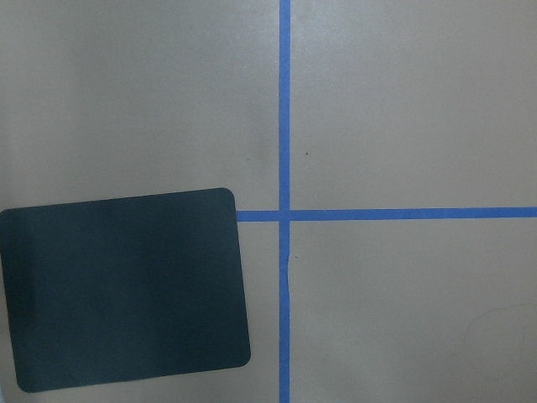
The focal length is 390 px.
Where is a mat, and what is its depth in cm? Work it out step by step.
Position in the image: (127, 290)
Edge pixels: (6, 302), (242, 277)
Size in pixels = sqrt((242 - 6)^2 + (302 - 277)^2) = 237 px
True size: about 21.0 cm
Depth = focal length * true size / size in pixels = 390 * 21.0 / 237 = 34.6 cm
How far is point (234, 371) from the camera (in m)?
0.358
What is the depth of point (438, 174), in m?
0.366
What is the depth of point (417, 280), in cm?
36.7
